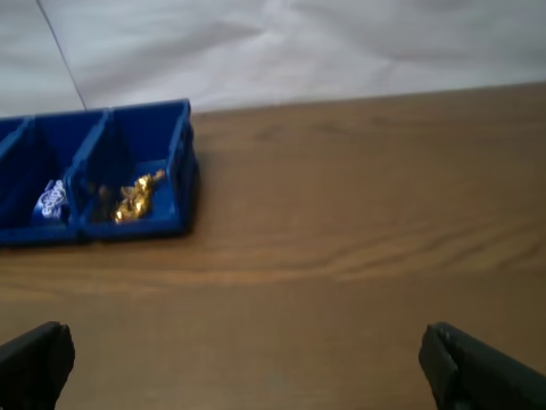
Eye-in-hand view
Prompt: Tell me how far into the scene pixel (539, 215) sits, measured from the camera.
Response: Maybe 15.0 inches.

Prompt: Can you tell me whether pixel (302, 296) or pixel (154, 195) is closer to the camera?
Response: Should be pixel (302, 296).

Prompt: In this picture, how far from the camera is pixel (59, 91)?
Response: Estimated at 21.8 inches.

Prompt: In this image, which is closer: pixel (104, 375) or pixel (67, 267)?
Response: pixel (104, 375)

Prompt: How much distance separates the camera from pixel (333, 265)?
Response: Its depth is about 13.5 inches.

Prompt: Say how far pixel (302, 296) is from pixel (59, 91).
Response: It's about 19.4 inches.

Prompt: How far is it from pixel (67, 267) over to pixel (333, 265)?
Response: 10.2 inches or so.

